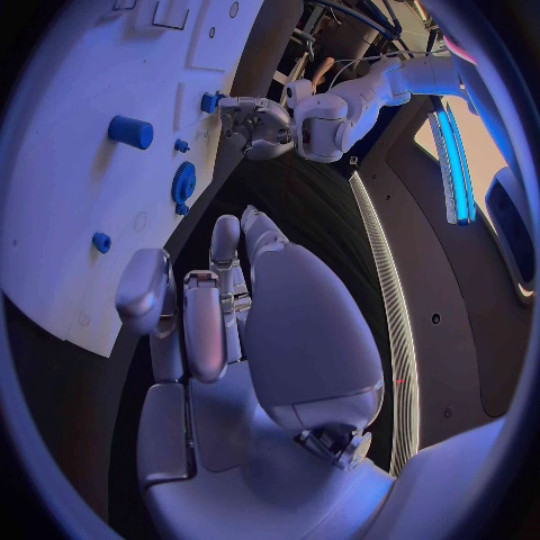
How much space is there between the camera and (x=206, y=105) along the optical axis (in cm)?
16.1

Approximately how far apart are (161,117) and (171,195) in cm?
11.4

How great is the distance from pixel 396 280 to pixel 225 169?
1639mm

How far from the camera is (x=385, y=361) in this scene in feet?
2.967

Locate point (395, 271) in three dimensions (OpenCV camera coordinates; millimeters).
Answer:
(1302, 19, 1225)

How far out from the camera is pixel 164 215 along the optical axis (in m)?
0.217

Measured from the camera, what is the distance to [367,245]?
58.59 inches

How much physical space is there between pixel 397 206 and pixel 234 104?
1955 millimetres

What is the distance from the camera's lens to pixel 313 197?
1.288m

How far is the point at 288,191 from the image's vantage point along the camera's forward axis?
1134mm

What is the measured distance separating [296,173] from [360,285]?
0.986 metres

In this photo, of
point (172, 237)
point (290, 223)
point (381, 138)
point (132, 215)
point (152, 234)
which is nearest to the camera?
point (132, 215)

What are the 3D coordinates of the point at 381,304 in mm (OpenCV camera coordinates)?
(1070, 259, 1170)

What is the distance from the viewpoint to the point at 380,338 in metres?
0.979

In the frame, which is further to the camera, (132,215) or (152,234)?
(152,234)

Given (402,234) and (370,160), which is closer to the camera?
(402,234)

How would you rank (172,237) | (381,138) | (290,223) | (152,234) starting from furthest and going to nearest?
(381,138), (290,223), (172,237), (152,234)

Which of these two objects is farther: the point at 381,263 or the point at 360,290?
the point at 381,263

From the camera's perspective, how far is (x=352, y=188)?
82.83 inches

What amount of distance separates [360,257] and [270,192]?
96.4cm

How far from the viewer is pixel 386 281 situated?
129.1 cm

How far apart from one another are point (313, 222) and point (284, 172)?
453 millimetres

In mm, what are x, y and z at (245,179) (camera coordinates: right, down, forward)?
(-140, -492, 973)
